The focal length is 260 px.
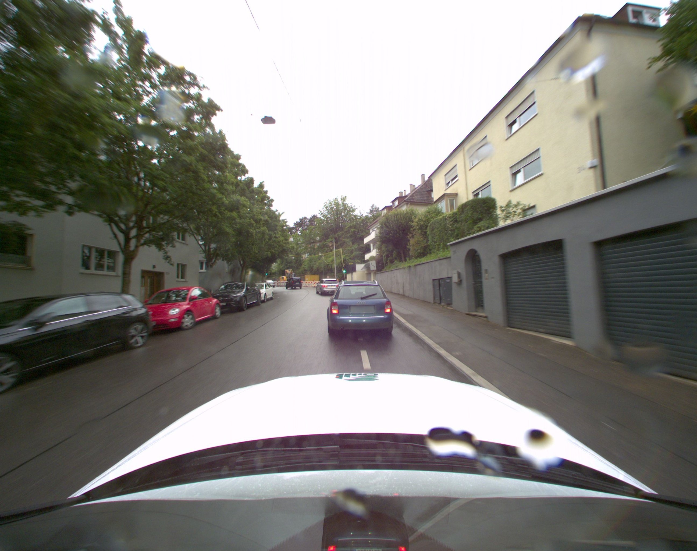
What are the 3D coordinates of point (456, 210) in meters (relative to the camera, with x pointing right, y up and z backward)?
(4.79, 2.92, -12.11)

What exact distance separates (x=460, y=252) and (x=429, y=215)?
29.5ft

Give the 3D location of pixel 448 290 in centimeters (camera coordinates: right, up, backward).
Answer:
(398, -69, -1087)

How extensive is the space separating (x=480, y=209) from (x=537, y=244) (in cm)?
507

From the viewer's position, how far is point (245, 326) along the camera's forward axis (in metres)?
8.52

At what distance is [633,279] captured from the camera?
3.99m

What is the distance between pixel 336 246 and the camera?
58288 millimetres

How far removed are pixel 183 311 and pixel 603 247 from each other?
1089cm

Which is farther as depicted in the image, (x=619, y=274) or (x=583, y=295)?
(x=583, y=295)

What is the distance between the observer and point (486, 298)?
313 inches

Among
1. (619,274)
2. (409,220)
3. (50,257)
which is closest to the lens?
(619,274)

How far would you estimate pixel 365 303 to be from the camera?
6.13 metres

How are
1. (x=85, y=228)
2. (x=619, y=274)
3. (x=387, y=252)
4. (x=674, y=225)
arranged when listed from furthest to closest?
(x=387, y=252)
(x=85, y=228)
(x=619, y=274)
(x=674, y=225)

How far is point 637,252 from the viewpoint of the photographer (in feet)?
12.8

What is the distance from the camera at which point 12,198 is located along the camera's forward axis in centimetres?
668

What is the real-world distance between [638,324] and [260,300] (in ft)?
54.0

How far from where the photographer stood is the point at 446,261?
1110 centimetres

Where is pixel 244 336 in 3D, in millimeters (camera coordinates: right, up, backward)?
(-2878, -1628, -6894)

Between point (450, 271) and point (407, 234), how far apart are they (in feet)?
35.6

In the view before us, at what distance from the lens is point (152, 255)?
54.5 ft

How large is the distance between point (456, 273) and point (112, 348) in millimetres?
10483

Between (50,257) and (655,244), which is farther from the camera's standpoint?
(50,257)

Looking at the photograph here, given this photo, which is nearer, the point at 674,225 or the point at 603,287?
the point at 674,225
